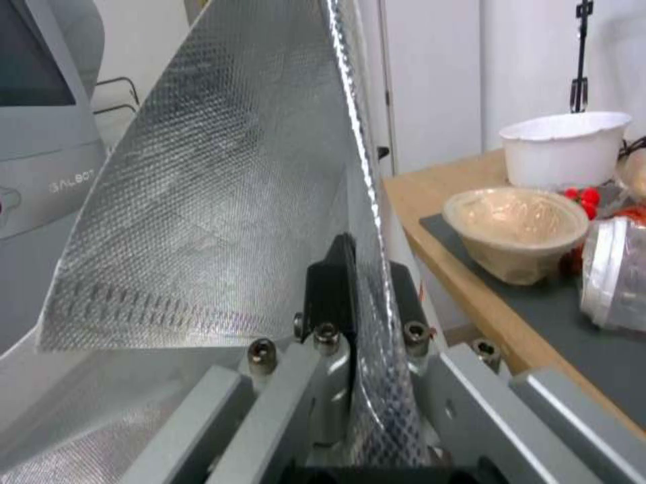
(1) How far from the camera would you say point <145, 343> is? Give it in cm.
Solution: Estimated at 16.7 cm.
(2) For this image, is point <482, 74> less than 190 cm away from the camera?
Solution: yes
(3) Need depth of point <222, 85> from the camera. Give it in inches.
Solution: The camera is 6.1 in from point <222, 85>.
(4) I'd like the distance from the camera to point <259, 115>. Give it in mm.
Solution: It's about 168 mm away.
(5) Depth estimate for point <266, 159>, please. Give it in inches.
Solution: The camera is 7.0 in from point <266, 159>.
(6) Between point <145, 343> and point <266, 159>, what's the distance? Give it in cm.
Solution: Roughly 9.6 cm.
